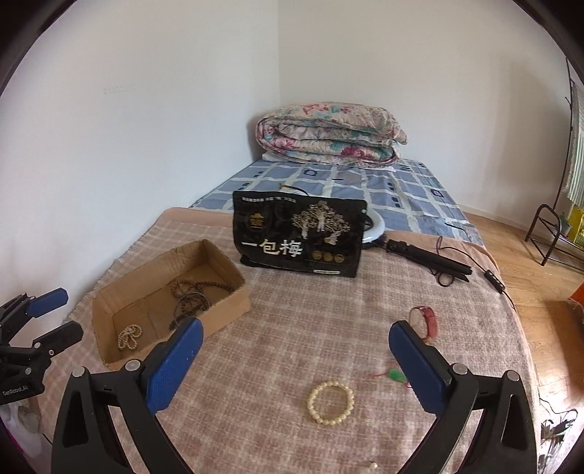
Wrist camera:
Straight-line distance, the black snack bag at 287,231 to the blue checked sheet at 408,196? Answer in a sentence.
The direct distance between the black snack bag at 287,231 and the blue checked sheet at 408,196 works out to 60.8 centimetres.
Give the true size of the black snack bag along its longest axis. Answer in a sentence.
The real-world length of the black snack bag comes to approximately 23.4 centimetres.
